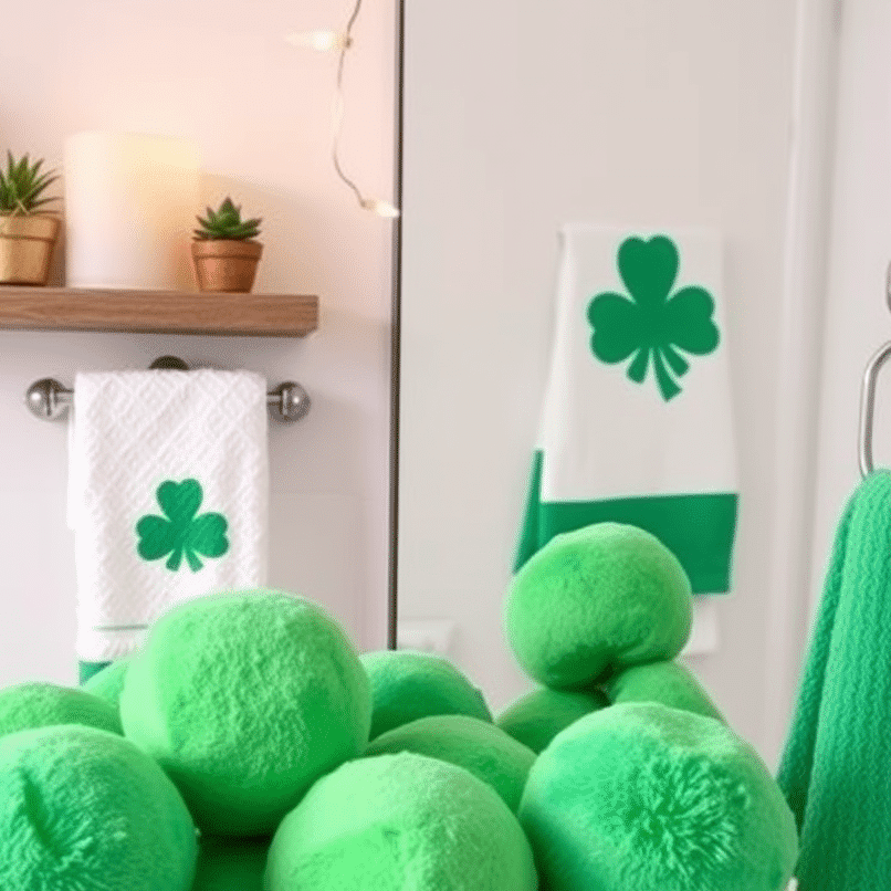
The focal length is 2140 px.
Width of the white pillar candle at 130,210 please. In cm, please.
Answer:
The white pillar candle at 130,210 measures 9.9 centimeters across.
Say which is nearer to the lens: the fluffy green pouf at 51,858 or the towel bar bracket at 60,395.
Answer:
Of the fluffy green pouf at 51,858 and the towel bar bracket at 60,395, the lower depth value goes to the fluffy green pouf.
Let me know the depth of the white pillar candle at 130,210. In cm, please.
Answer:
In this image, the depth of the white pillar candle at 130,210 is roughly 156.6 centimeters.
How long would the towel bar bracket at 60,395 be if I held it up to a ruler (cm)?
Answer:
Based on the photo, the length of the towel bar bracket at 60,395 is estimated at 21.5 centimeters.
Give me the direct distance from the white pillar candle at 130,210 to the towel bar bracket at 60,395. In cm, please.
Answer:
The segment joining the white pillar candle at 130,210 and the towel bar bracket at 60,395 has a length of 15.5 centimeters.
